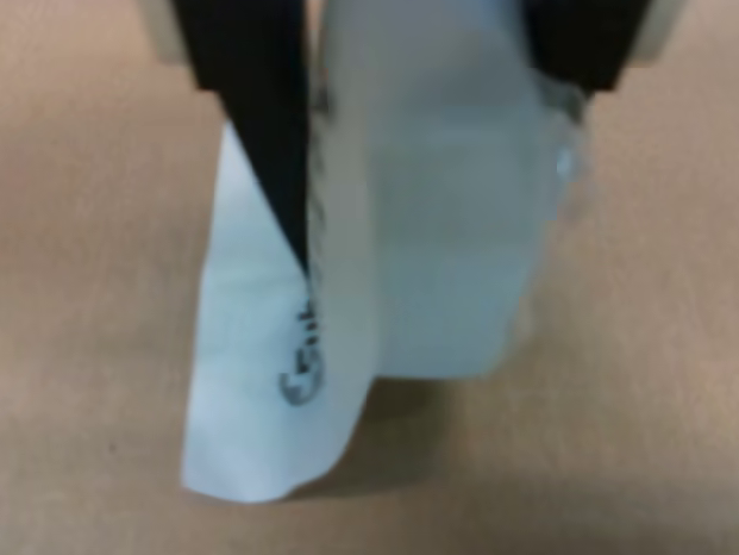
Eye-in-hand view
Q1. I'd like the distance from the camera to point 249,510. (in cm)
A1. 10.3

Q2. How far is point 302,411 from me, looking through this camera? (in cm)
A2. 11.2

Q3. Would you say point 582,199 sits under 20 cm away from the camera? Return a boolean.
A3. true

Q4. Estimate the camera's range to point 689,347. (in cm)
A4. 12.2

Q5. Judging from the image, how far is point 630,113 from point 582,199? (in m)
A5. 0.028

